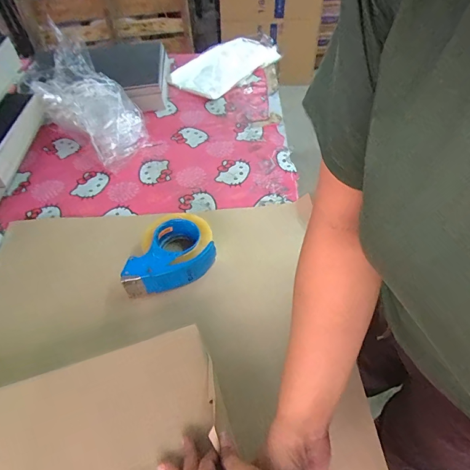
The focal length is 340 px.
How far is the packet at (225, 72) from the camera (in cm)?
105.4
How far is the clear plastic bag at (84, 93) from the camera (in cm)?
80.5
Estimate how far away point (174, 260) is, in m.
0.578
